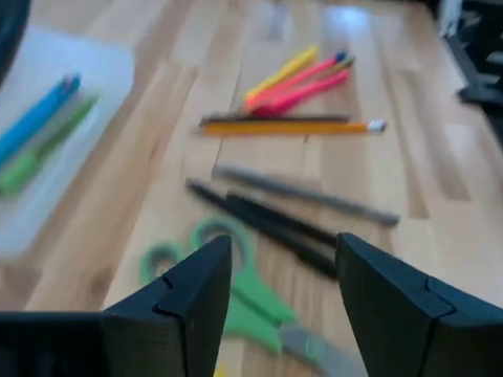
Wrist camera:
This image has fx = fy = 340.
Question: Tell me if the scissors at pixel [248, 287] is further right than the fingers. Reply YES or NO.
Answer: NO

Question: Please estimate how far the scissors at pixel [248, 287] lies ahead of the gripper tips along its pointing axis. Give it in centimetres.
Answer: Roughly 8.4 centimetres

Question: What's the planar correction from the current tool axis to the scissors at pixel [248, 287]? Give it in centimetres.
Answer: 1.4 centimetres left, 7.4 centimetres down

